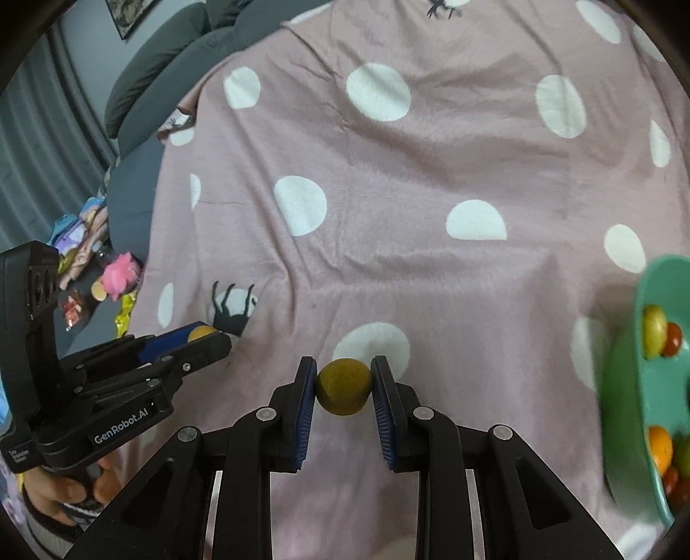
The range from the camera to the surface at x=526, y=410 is 138 mm.
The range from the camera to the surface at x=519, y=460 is 51 mm.
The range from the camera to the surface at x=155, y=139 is 445 mm.
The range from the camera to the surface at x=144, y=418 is 82 mm.
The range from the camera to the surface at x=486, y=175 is 230 mm.
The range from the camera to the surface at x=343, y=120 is 245 mm.
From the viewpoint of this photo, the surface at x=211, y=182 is 294 mm away.
